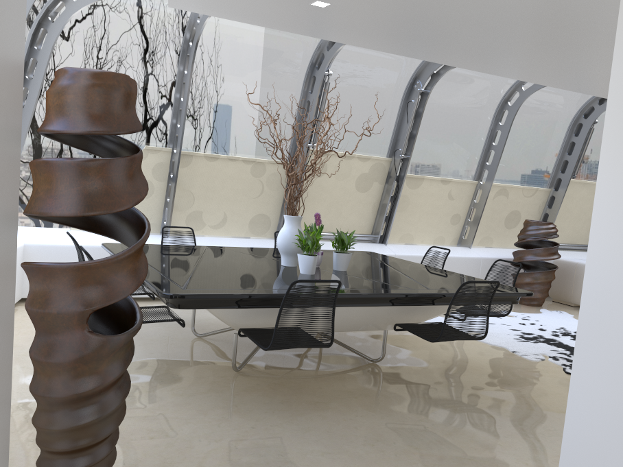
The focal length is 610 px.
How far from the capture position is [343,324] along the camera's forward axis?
15.5ft

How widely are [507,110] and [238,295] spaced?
20.7 feet

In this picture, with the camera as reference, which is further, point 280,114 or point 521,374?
point 280,114

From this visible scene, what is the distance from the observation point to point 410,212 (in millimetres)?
8810

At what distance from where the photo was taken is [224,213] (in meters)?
7.58

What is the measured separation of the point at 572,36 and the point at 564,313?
443 cm

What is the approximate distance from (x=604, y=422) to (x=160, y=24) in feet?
18.6

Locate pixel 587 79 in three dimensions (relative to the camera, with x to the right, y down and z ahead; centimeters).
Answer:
(308, -172, 689)

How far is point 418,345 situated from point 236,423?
2761mm

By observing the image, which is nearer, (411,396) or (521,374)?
(411,396)

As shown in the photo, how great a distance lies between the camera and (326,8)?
5.00 metres

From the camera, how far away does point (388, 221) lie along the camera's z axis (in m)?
8.45

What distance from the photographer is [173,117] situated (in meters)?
6.88

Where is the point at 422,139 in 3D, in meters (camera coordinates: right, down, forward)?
(1.54, -1.30, 8.47)

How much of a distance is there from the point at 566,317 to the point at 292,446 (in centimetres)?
591

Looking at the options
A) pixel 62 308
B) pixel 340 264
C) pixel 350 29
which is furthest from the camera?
pixel 350 29

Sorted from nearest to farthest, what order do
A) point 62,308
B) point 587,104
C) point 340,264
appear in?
1. point 62,308
2. point 340,264
3. point 587,104

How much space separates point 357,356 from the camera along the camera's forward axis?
5357 millimetres

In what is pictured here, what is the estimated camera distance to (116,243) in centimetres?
571

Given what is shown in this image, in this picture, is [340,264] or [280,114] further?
[280,114]

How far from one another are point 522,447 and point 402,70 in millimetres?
5315

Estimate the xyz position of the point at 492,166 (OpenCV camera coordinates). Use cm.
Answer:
(262, -98, 891)

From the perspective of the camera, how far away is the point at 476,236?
376 inches
